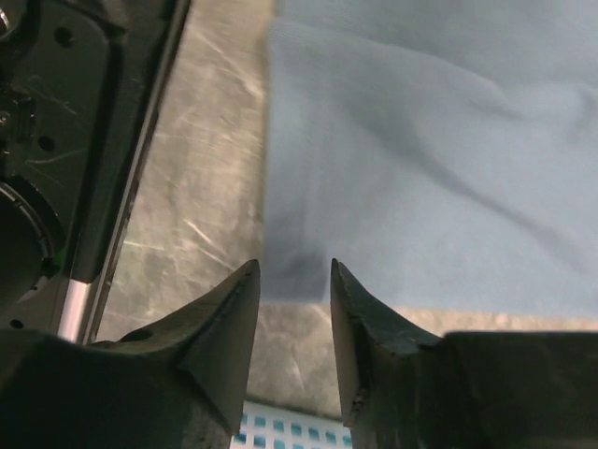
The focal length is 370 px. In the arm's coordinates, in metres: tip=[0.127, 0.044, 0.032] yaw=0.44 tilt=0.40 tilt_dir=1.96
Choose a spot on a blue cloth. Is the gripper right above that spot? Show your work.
Blue cloth: pixel (433, 140)
Where the gripper would land: (294, 237)
Offset right in the image ≈ 0.058 m
Offset up in the image ≈ 0.044 m
Image right, in the arm's axes = (cos(yaw), sin(yaw)) = (cos(0.44), sin(0.44)) = (0.905, 0.426)
Image up, in the arm's axes = (-sin(yaw), cos(yaw)) = (-0.426, 0.905)
Move = offset right · image right + offset up · image up = 0.058 · (0.905, 0.426) + 0.044 · (-0.426, 0.905) = (0.034, 0.065) m
Target = tip + move = (0.127, 0.044) + (0.034, 0.065) = (0.161, 0.109) m
Length of the move = √(0.034² + 0.065²) = 0.073 m
Lined up (within 0.02 m)? 0.073 ≥ 0.02, so no
